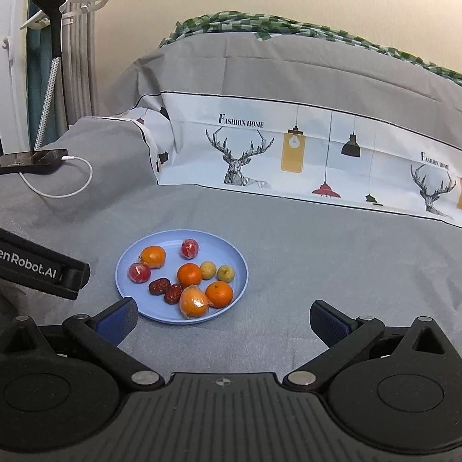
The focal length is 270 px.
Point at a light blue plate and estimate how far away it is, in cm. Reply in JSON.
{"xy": [215, 249], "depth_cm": 44.9}
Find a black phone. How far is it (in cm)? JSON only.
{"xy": [44, 161], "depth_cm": 34.9}
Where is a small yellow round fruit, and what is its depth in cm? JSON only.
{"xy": [208, 267], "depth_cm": 40.0}
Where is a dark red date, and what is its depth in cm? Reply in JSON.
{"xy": [160, 286], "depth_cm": 36.7}
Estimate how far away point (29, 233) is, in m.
0.297
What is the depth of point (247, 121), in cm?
69.6
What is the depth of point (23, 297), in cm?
24.9
